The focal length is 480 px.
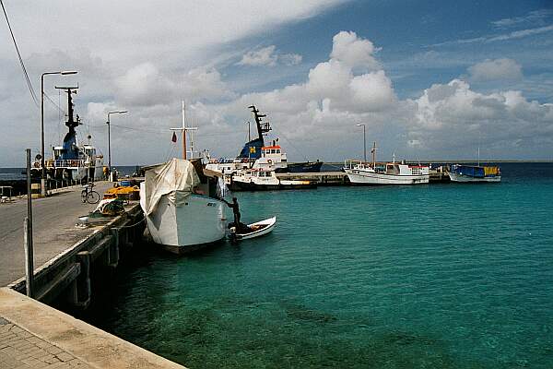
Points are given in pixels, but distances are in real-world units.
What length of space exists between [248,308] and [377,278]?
5.99m

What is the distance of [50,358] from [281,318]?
7662 millimetres

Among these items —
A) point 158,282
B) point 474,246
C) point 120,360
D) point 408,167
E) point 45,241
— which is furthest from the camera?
point 408,167

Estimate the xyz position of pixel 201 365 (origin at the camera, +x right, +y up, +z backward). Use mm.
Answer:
(-1615, -3895, -10227)

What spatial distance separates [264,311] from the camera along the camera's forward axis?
45.2ft

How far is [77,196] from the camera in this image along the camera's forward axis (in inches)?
1302

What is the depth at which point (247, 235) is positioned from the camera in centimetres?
2544

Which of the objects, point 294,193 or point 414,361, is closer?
point 414,361

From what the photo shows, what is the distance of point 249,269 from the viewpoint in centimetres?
1925

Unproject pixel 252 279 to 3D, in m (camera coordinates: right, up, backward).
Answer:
(-0.91, -3.53, -17.77)

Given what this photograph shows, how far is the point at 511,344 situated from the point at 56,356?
1023 cm

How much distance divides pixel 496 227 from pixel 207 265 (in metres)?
21.7

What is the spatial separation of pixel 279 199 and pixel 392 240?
28737mm

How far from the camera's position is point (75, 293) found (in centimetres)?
1224

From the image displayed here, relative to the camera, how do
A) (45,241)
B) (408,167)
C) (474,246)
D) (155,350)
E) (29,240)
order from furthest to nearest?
(408,167) → (474,246) → (45,241) → (155,350) → (29,240)

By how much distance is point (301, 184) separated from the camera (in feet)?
234

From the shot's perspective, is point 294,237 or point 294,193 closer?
point 294,237

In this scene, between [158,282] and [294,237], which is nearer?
[158,282]

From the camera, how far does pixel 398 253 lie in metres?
22.8

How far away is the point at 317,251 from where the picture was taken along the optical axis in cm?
2339

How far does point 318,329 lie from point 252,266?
792 cm

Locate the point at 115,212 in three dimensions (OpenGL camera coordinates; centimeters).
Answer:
(-756, -132, -2234)

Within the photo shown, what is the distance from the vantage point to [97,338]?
6.99m
